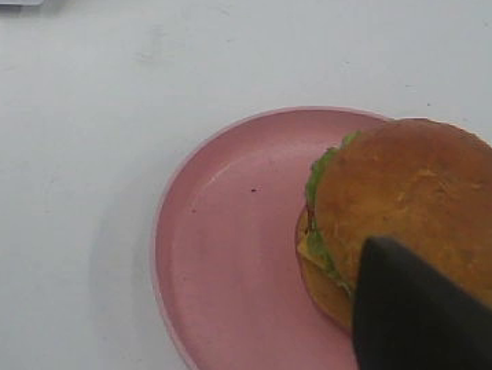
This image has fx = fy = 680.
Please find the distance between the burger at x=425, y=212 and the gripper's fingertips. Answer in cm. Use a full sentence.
The burger at x=425, y=212 sits 20.3 centimeters from the gripper's fingertips.
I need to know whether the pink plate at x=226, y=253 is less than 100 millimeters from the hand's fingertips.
No
